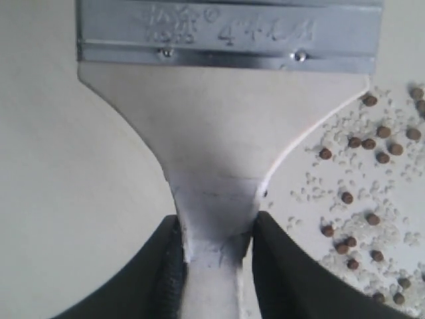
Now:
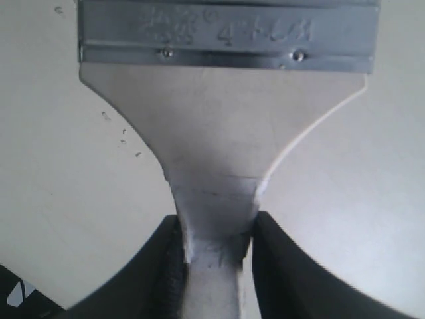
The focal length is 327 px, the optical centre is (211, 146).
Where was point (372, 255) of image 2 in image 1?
out of view
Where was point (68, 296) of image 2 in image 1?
out of view
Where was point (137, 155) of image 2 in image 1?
out of view
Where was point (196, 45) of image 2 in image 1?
moved
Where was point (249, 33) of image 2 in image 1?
moved
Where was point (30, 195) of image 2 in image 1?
out of view
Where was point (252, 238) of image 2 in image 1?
on the gripper
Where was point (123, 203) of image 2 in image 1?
out of view
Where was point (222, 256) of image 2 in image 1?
moved
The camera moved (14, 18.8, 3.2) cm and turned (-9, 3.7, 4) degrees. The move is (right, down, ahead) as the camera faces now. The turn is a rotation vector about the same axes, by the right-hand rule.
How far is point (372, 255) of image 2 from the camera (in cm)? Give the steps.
Match in image 1: out of view, so can't triangulate
Depth ≈ 32.2 cm
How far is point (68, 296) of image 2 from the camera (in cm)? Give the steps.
Match in image 1: out of view, so can't triangulate
Depth ≈ 29.5 cm
